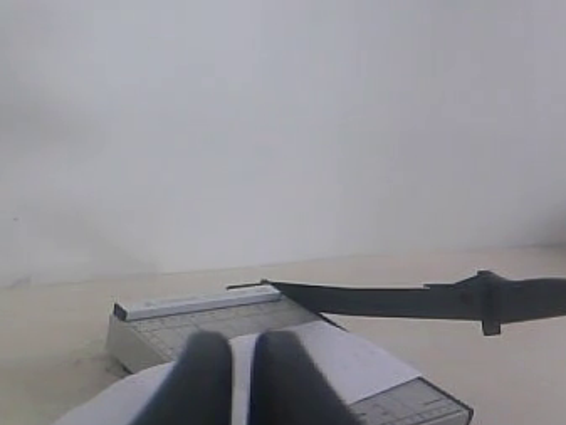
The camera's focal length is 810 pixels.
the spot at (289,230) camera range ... 94.0 cm
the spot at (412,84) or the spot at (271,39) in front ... the spot at (271,39)
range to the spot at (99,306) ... 73.5 cm
